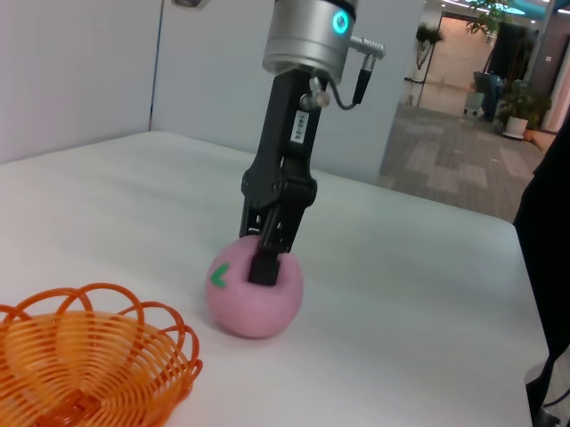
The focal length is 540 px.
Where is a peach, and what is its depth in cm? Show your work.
Pixel: (254, 307)
Edge pixels: (210, 266), (297, 312)
Apparent size = sqrt((297 - 210)^2 + (312 - 266)^2) = 98 px
Physical size ≈ 6.9 cm
Distance = focal length * physical size / apparent size = 540 * 6.9 / 98 = 38.0 cm
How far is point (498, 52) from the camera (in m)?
3.84
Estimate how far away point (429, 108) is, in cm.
404.1
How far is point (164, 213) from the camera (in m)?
0.57
